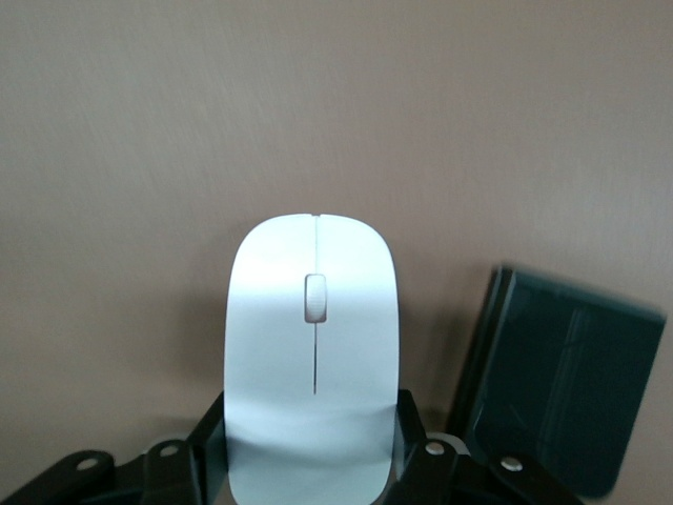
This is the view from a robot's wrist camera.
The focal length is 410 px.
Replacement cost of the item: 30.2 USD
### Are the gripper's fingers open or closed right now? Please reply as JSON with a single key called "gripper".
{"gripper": "open"}

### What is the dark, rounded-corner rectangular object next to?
The right gripper finger

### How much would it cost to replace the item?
30.2 USD

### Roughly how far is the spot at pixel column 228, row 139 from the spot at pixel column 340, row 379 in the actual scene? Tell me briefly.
About 3.8 in, straight-line.

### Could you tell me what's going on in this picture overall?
A white computer mouse sits between the black fingers of a gripper, in front of a plain beige-brown surface. To the right is a dark, greenish-black rectangular object with rounded corners, tilted at an angle. The rest of the scene is empty, with soft shadows around the objects.

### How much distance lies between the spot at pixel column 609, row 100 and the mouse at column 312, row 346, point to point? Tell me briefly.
Best guess: 6.4 in.

